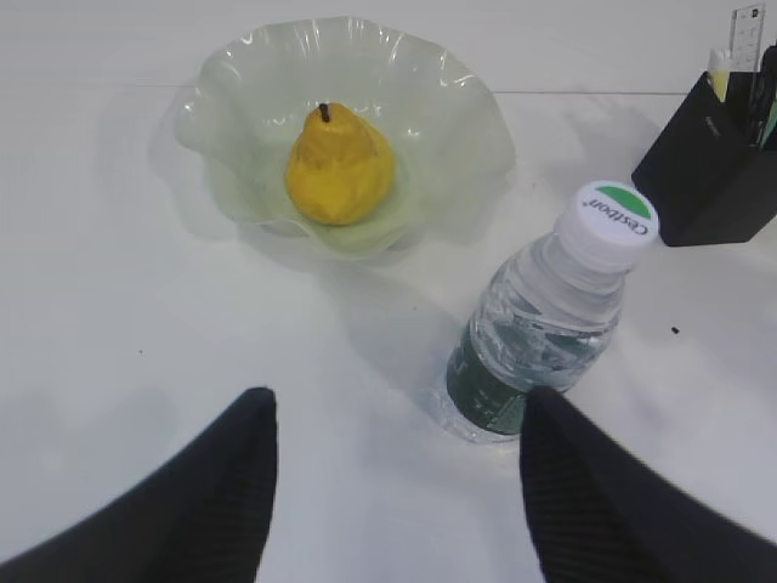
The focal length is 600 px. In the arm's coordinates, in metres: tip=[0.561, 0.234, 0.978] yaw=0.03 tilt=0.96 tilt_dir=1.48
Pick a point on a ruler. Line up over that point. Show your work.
Ruler: pixel (743, 27)
Spot straight below the gripper: (318, 579)
Offset right in the image ~ 0.240 m
Offset up in the image ~ 0.312 m
Image right, in the arm's axes = (cos(yaw), sin(yaw)) = (cos(0.03), sin(0.03)) = (1.000, 0.030)
Image up, in the arm's axes = (-sin(yaw), cos(yaw)) = (-0.030, 1.000)
Move = offset right * image right + offset up * image up = 0.240 * (1.000, 0.030) + 0.312 * (-0.030, 1.000) = (0.231, 0.319) m
Goal = tip + move = (0.561, 0.234) + (0.231, 0.319) = (0.792, 0.553) m
Length of the move = sqrt(0.231**2 + 0.319**2) = 0.394 m
Lined up before the move (within 0.02 m)? 0.394 >= 0.02, so no
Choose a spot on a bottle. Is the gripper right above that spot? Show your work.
Bottle: pixel (546, 316)
Spot straight below the gripper: (318, 579)
Offset right in the image ~ 0.076 m
Offset up in the image ~ 0.083 m
Image right, in the arm's axes = (cos(yaw), sin(yaw)) = (cos(0.03), sin(0.03)) = (1.000, 0.030)
Image up, in the arm's axes = (-sin(yaw), cos(yaw)) = (-0.030, 1.000)
Move = offset right * image right + offset up * image up = 0.076 * (1.000, 0.030) + 0.083 * (-0.030, 1.000) = (0.074, 0.085) m
Goal = tip + move = (0.561, 0.234) + (0.074, 0.085) = (0.635, 0.319) m
Length of the move = sqrt(0.074**2 + 0.085**2) = 0.113 m
Lined up (within 0.02 m)? 0.113 >= 0.02, so no
